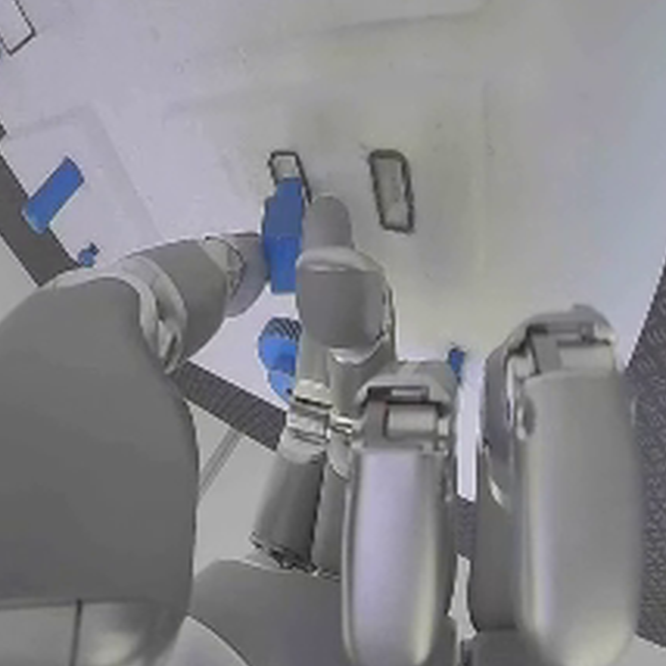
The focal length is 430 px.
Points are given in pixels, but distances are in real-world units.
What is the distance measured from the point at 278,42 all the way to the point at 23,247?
53.2cm

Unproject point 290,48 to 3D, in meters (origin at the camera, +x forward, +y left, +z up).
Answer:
(0.108, 0.009, 0.064)

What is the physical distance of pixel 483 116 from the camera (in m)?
0.098

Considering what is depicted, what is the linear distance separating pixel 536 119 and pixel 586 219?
0.027 metres

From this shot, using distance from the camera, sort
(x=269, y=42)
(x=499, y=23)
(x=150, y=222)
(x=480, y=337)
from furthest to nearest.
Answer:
(x=150, y=222)
(x=480, y=337)
(x=269, y=42)
(x=499, y=23)

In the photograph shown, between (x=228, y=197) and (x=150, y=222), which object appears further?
(x=150, y=222)

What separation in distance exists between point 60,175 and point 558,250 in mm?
227

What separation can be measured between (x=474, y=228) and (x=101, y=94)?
0.166 m

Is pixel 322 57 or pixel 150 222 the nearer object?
pixel 322 57

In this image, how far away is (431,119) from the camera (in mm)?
102

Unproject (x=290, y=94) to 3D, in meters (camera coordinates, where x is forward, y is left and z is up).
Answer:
(0.117, 0.011, 0.056)

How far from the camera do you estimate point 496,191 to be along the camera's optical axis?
0.366ft

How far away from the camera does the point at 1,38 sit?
133 millimetres

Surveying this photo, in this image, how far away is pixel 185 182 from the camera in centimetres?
17.7

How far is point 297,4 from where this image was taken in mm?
93

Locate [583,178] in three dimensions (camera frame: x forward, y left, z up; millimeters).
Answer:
(96, -64, 30)

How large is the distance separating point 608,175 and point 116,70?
0.575 ft

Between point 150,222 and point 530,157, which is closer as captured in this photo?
point 530,157

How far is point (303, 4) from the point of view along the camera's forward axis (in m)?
0.092

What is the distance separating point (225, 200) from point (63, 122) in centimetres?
10.1

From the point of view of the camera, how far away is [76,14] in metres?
0.132

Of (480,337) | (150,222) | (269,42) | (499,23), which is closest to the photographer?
(499,23)

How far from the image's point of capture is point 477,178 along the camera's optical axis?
10.8 cm
